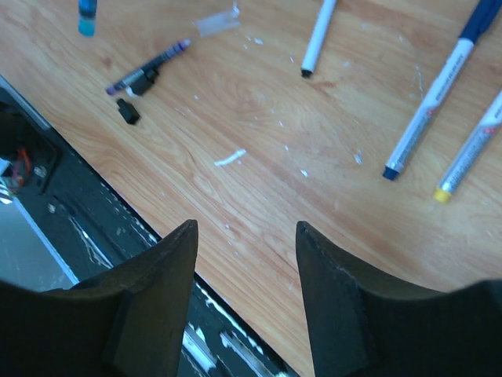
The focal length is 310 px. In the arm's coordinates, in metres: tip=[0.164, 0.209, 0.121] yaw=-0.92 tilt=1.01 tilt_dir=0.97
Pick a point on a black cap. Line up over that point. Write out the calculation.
Black cap: at (128, 111)
Where the gripper would land: (301, 219)
Error right in the image ~ -0.186 m
Error up in the image ~ 0.111 m
Image right, in the arm's axes = (cos(yaw), sin(yaw)) = (cos(-0.92), sin(-0.92)) = (0.606, -0.796)
Image up, in the arm's axes = (-sin(yaw), cos(yaw)) = (0.796, 0.606)
Move = error right * image right + error up * image up = -0.186 * (0.606, -0.796) + 0.111 * (0.796, 0.606) = (-0.024, 0.215) m
New position = tip + move = (0.164, 0.209) + (-0.024, 0.215) = (0.140, 0.424) m
Length of the move = sqrt((-0.024)**2 + 0.215**2) = 0.216 m
Lined up already (within 0.02 m)? 0.216 >= 0.02, so no
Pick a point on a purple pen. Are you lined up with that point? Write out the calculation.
Purple pen: at (176, 49)
Where the gripper would land: (301, 219)
Error right in the image ~ -0.123 m
Error up in the image ~ 0.168 m
Image right, in the arm's axes = (cos(yaw), sin(yaw)) = (cos(-0.92), sin(-0.92)) = (0.606, -0.796)
Image up, in the arm's axes = (-sin(yaw), cos(yaw)) = (0.796, 0.606)
Move = error right * image right + error up * image up = -0.123 * (0.606, -0.796) + 0.168 * (0.796, 0.606) = (0.059, 0.200) m
New position = tip + move = (0.164, 0.209) + (0.059, 0.200) = (0.223, 0.409) m
Length of the move = sqrt(0.059**2 + 0.200**2) = 0.209 m
Lined up (within 0.02 m)? 0.209 >= 0.02, so no
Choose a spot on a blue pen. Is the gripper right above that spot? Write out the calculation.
Blue pen: at (480, 15)
Where the gripper would land: (301, 219)
Error right in the image ~ 0.122 m
Error up in the image ~ 0.130 m
Image right, in the arm's axes = (cos(yaw), sin(yaw)) = (cos(-0.92), sin(-0.92)) = (0.606, -0.796)
Image up, in the arm's axes = (-sin(yaw), cos(yaw)) = (0.796, 0.606)
Move = error right * image right + error up * image up = 0.122 * (0.606, -0.796) + 0.130 * (0.796, 0.606) = (0.177, -0.018) m
New position = tip + move = (0.164, 0.209) + (0.177, -0.018) = (0.341, 0.191) m
Length of the move = sqrt(0.177**2 + (-0.018)**2) = 0.178 m
Lined up (within 0.02 m)? 0.178 >= 0.02, so no
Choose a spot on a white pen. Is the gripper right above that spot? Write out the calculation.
White pen: at (321, 27)
Where the gripper would land: (301, 219)
Error right in the image ~ 0.022 m
Error up in the image ~ 0.150 m
Image right, in the arm's axes = (cos(yaw), sin(yaw)) = (cos(-0.92), sin(-0.92)) = (0.606, -0.796)
Image up, in the arm's axes = (-sin(yaw), cos(yaw)) = (0.796, 0.606)
Move = error right * image right + error up * image up = 0.022 * (0.606, -0.796) + 0.150 * (0.796, 0.606) = (0.133, 0.073) m
New position = tip + move = (0.164, 0.209) + (0.133, 0.073) = (0.297, 0.282) m
Length of the move = sqrt(0.133**2 + 0.073**2) = 0.152 m
Lined up (within 0.02 m)? 0.152 >= 0.02, so no
